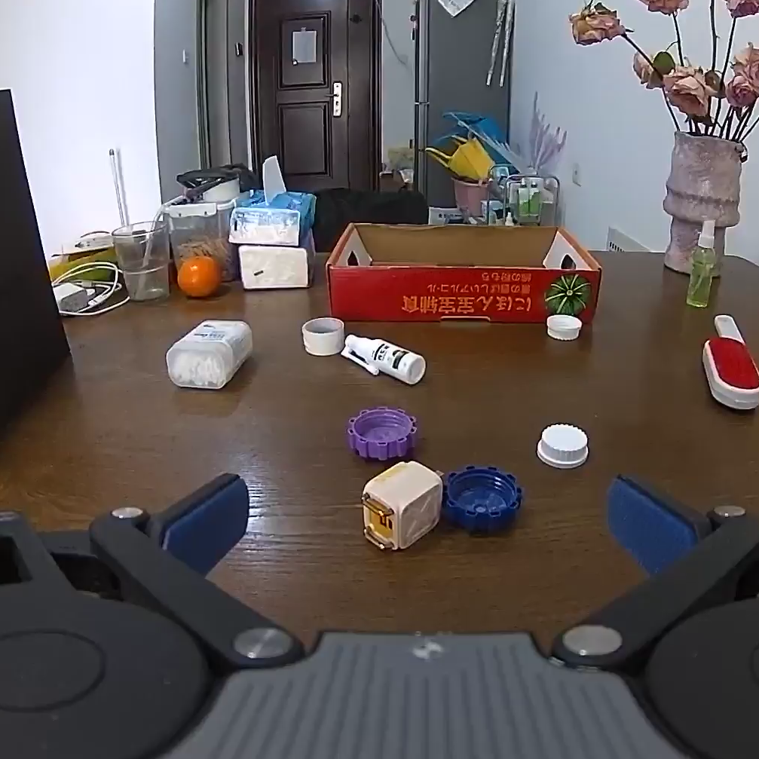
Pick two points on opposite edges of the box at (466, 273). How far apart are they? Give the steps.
Physical span ≈ 32.0 cm
Endpoints: (327, 272), (600, 274)
Apparent span = √((600 − 327)² + (274 − 272)²) = 273 px
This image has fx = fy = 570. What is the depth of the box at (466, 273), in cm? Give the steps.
Distance from the camera = focal length × physical span / apparent span = 570 × 32.0 / 273 = 66.8 cm
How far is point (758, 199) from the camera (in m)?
1.05
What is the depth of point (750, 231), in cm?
109.0
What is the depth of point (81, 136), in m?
2.48
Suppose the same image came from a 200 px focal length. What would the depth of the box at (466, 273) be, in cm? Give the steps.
Distance from the camera = focal length × physical span / apparent span = 200 × 32.0 / 273 = 23.4 cm
